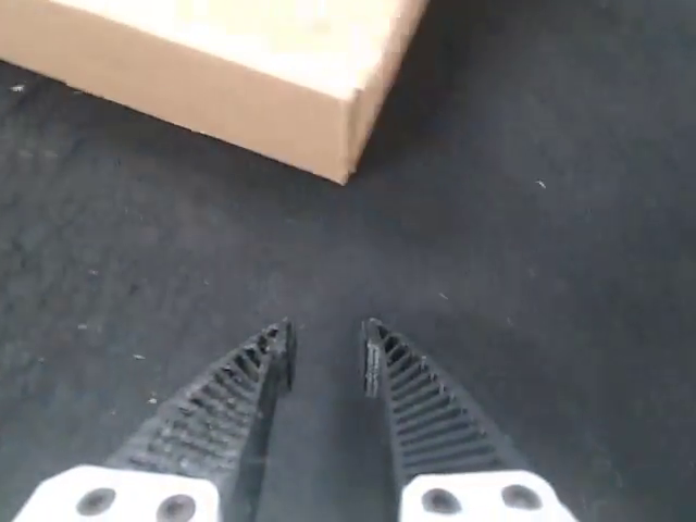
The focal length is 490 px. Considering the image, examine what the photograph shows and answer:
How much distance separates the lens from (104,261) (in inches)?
5.92

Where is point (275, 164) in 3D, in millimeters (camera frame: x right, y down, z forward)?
(-21, -29, 157)

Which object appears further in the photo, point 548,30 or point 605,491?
point 548,30

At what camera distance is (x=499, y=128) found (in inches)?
6.16

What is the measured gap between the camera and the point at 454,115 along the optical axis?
0.519ft

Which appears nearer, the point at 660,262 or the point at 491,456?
the point at 491,456

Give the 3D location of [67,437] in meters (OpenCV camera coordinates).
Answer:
(-0.077, 0.051, 0.140)

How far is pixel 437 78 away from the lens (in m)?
0.162

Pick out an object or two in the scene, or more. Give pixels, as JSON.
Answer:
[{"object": "box", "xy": [249, 87]}]

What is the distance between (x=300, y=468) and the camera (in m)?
0.138

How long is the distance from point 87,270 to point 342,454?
0.305 ft

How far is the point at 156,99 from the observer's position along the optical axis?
0.488 feet

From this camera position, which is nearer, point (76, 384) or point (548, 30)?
point (76, 384)

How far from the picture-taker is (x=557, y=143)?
15.5 cm

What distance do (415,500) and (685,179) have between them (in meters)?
0.134

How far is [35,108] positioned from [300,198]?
0.093 m

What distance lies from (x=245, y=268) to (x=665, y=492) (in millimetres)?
133

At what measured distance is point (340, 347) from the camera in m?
0.144
